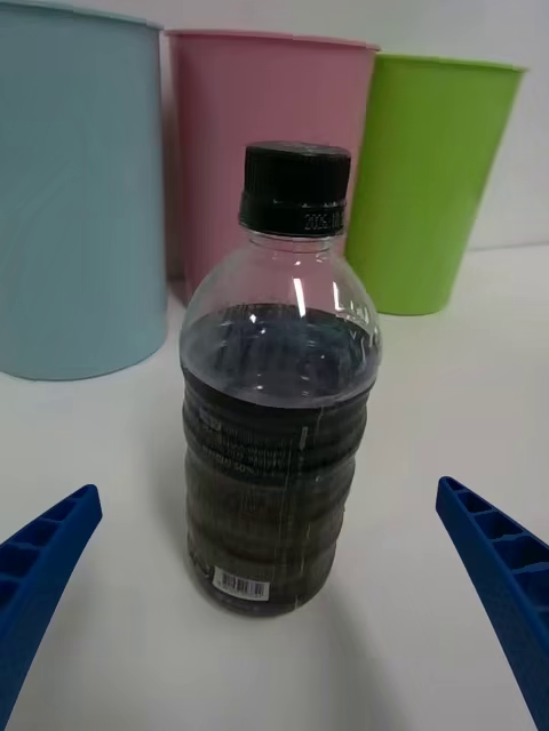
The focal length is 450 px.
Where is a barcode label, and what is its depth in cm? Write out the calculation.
Location: (243, 586)
Edge pixels: (213, 578), (269, 595)
Size in the image = √((269 - 213)² + (595 - 578)²) = 59 px
Real size ≈ 2.4 cm
Distance = focal length · real size / size in the image = 450 · 2.4 / 59 = 18.3 cm
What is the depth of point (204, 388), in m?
0.14
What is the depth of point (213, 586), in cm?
18.8
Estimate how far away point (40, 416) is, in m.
0.30
